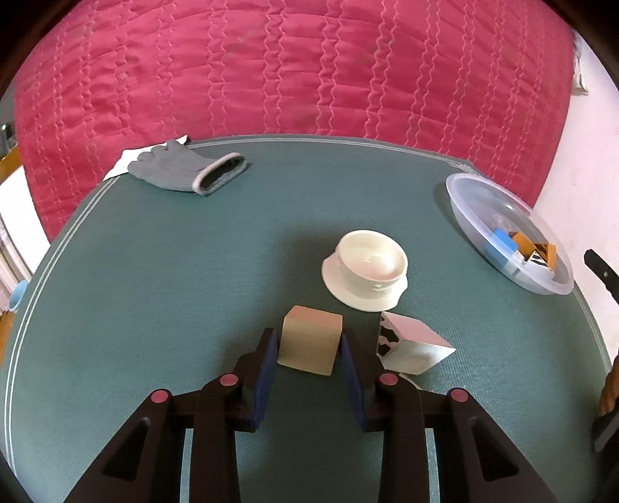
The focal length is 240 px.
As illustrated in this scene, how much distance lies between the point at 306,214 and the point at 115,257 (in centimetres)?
18.8

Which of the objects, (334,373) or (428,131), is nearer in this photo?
(334,373)

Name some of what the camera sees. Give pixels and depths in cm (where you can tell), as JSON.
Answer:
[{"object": "grey glove", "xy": [186, 170], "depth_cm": 23.7}, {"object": "tan wooden cube", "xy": [310, 344], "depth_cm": 11.5}, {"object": "clear plastic bowl", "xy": [480, 209]}, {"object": "red quilted cover", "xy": [294, 66]}]

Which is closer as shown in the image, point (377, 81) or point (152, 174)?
point (152, 174)

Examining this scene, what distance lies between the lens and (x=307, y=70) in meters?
0.307

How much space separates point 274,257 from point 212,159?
0.194m

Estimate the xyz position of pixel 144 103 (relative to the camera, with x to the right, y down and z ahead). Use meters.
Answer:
(-0.308, -0.309, 0.274)

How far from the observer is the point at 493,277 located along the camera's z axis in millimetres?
187

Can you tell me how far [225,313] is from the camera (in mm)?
143

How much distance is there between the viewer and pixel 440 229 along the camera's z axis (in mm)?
229

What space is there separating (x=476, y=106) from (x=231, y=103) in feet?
1.753

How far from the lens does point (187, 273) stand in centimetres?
16.0

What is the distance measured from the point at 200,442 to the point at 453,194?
0.287 m

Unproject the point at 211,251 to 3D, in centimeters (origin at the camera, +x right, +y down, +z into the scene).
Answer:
(-7.9, -1.6, 17.8)

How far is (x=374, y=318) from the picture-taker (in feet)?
0.490

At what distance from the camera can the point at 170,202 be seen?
221mm

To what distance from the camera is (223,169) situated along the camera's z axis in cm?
24.7

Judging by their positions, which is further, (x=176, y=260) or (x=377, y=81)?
(x=377, y=81)
